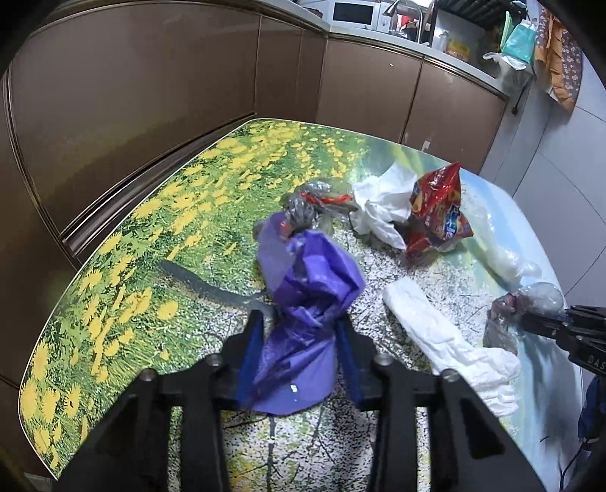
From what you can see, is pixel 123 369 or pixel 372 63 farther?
pixel 372 63

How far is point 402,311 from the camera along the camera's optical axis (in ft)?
0.462

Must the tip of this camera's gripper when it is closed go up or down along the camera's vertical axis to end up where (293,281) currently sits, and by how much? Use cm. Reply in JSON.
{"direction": "up", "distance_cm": 2.3}

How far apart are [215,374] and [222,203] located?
17.5 centimetres

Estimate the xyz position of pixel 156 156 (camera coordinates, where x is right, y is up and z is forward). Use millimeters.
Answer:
(-252, 173, 327)

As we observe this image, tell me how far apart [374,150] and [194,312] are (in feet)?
1.138

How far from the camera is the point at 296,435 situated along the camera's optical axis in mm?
93

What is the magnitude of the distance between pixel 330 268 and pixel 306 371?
53 millimetres

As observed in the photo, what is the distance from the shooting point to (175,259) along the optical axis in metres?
0.162

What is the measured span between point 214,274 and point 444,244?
195mm

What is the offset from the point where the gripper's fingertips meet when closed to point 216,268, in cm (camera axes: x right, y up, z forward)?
(-6.0, 2.5, 3.0)

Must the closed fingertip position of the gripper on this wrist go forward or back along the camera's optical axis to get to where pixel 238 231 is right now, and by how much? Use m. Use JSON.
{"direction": "forward", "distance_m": 0.057}

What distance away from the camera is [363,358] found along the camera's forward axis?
0.263 feet

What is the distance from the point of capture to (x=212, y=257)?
0.167 meters

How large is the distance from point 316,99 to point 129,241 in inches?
42.71

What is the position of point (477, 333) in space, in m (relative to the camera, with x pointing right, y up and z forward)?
(0.141, -0.062, 0.136)

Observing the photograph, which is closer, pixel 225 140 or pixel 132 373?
pixel 132 373

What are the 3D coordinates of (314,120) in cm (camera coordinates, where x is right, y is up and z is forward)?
(7.2, 67.6, 103.4)

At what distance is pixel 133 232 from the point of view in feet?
0.582

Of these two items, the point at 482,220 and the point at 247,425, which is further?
the point at 482,220

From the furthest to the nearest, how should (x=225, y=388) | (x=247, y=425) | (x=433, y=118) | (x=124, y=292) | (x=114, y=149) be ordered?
(x=433, y=118), (x=114, y=149), (x=124, y=292), (x=247, y=425), (x=225, y=388)

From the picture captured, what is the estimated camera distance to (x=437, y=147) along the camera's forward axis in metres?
0.903

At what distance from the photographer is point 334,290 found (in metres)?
0.103

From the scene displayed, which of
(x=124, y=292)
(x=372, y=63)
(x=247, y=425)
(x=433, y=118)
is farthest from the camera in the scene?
(x=433, y=118)

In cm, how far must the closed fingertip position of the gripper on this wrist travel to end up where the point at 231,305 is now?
4.5

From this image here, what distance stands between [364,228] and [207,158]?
0.228m

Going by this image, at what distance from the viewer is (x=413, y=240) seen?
0.168m
